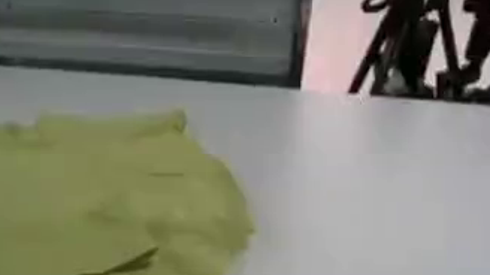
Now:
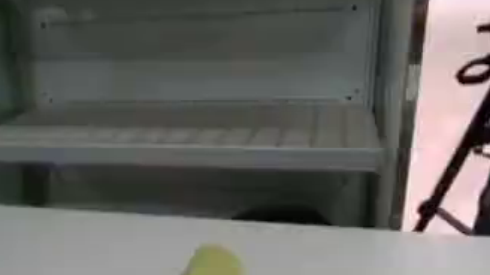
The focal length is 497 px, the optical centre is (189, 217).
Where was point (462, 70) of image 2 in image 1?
[367, 1]
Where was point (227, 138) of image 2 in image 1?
[167, 43]
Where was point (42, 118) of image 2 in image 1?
[2, 19]
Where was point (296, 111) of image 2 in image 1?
[229, 27]
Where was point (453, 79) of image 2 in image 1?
[358, 8]
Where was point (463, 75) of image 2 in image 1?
[368, 4]
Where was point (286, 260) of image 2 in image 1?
[187, 96]
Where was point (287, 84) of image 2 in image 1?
[224, 3]
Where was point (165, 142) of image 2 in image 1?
[113, 44]
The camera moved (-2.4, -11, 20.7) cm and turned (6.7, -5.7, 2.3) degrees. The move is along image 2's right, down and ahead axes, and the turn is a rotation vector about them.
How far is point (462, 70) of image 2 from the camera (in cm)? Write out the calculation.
In image 1: (367, 1)
Lens distortion: small
Corrected for the turn = (367, 1) rotated by (-6.7, 5.7, -2.3) degrees = (408, 52)
Disparity in x = 408 − 462 = -54 px
Pixels from centre = 408 − 189 = 219 px
Depth = (focal length × move right − pixels from centre × move ahead) / disparity = (497 × (-2.4) − 219 × 20.7) / (-54) = (-1192.8 − 4533.3) / (-54) = -5726.1 / (-54) = 106.0 cm
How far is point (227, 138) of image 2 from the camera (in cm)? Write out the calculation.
In image 1: (167, 43)
Lens distortion: small
Corrected for the turn = (167, 43) rotated by (-6.7, 5.7, -2.3) degrees = (211, 106)
Disparity in y = 106 − 138 = -32 px
Pixels from centre = 106 − 217 = -111 px
Depth = (focal length × move down − pixels from centre × move ahead) / disparity = (497 × (-11) − (-111) × 20.7) / (-32) = (-5467 − (-2297.7)) / (-32) = -3169.3 / (-32) = 99.0 cm
